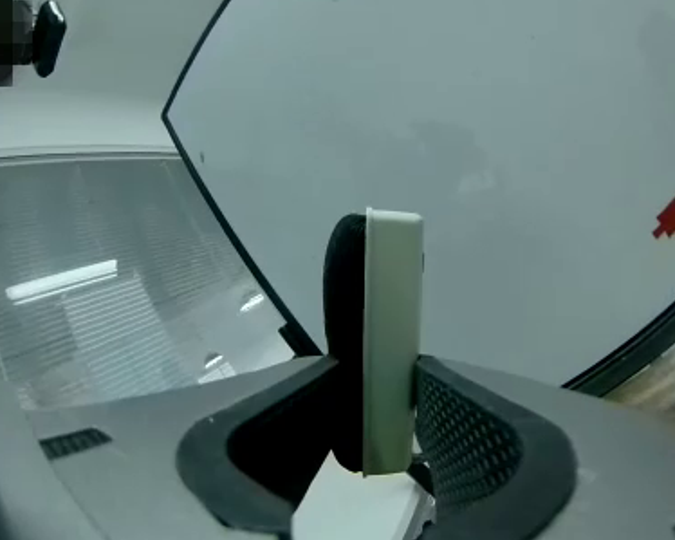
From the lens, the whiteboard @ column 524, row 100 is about 20.0 cm away.
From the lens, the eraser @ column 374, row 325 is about 10.5 cm away.
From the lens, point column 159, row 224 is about 114.8 cm away.
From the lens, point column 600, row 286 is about 20.7 cm away.
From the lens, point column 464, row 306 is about 29.2 cm away.
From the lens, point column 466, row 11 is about 19.7 cm away.
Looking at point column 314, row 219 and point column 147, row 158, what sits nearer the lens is point column 314, row 219.
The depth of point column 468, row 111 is 23.2 cm.
